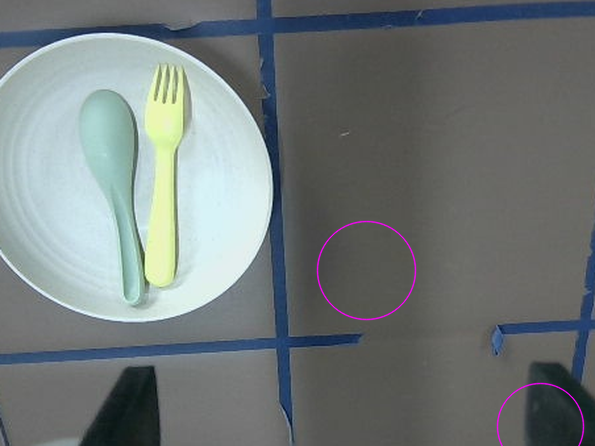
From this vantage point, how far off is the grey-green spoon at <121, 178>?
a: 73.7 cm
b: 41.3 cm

b: 41.3 cm

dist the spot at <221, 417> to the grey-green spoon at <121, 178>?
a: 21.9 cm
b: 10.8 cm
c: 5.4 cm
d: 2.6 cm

a: 21.9 cm

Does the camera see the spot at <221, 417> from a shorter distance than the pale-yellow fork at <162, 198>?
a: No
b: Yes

a: No

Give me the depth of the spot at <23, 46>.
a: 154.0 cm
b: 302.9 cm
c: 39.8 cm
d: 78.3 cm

c: 39.8 cm

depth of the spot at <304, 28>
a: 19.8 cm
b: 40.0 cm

b: 40.0 cm

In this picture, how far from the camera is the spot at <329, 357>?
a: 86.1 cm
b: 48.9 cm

b: 48.9 cm

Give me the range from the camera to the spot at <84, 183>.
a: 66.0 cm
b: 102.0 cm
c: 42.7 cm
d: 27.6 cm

c: 42.7 cm

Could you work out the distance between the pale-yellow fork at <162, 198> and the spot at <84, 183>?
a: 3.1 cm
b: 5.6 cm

b: 5.6 cm

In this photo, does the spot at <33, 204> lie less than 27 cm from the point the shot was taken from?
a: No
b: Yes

a: No

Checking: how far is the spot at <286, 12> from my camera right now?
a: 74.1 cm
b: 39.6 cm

b: 39.6 cm

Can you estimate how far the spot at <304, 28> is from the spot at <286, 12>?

1.5 cm.

